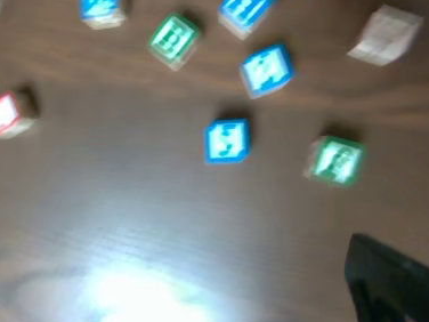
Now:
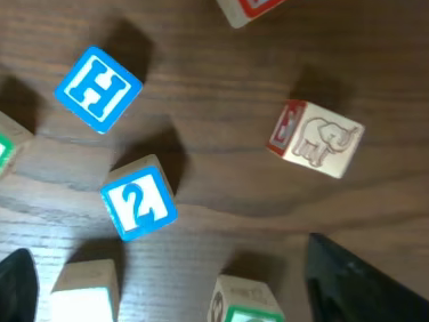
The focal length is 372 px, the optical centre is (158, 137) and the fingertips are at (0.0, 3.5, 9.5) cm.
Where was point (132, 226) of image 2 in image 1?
[258, 87]
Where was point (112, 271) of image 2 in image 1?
[243, 124]
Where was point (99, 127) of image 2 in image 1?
[242, 27]
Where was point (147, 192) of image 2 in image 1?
[271, 65]
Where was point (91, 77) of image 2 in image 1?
out of view
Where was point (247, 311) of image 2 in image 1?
[336, 143]
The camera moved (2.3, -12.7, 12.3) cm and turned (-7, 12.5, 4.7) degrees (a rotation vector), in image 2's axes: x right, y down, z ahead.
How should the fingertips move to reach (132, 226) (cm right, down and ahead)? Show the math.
In image 1: (258, 87)
Lens distortion: small
Corrected for the turn = (258, 87) rotated by (7, -12.5, -4.7) degrees = (170, 37)
Disparity in y = 37 − 226 = -189 px
Pixels from centre = 37 − 137 = -100 px
Depth = (focal length × move down − pixels from centre × move ahead) / disparity = (372 × (-12.7) − (-100) × 12.3) / (-189) = (-4724.4 − (-1230)) / (-189) = -3494.4 / (-189) = 18.5 cm
Right of the camera = (x − centre x) × depth / focal length = (132 − 158) × 18.5 / 372 = -1.3 cm
Down from the camera = (y − centre y) × depth / focal length = (226 − 137) × 18.5 / 372 = 4.4 cm
From the fingertips = (right, down, depth) − fingertips = (-1.3, 4.4, 18.5) − (0.0, 3.5, 9.5) = (-1.3, 0.9, 9.0) cm
Would closing now pinch that exact spot? no
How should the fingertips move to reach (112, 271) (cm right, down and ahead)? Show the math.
In image 1: (243, 124)
Lens distortion: small
Corrected for the turn = (243, 124) rotated by (7, -12.5, -4.7) degrees = (158, 75)
Disparity in y = 75 − 271 = -196 px
Pixels from centre = 75 − 137 = -62 px
Depth = (focal length × move down − pixels from centre × move ahead) / disparity = (372 × (-12.7) − (-62) × 12.3) / (-196) = (-4724.4 − (-762.6)) / (-196) = -3961.8 / (-196) = 20.2 cm
Right of the camera = (x − centre x) × depth / focal length = (112 − 158) × 20.2 / 372 = -2.5 cm
Down from the camera = (y − centre y) × depth / focal length = (271 − 137) × 20.2 / 372 = 7.3 cm
From the fingertips = (right, down, depth) − fingertips = (-2.5, 7.3, 20.2) − (0.0, 3.5, 9.5) = (-2.5, 3.8, 10.7) cm
Would closing now pinch that exact spot? no
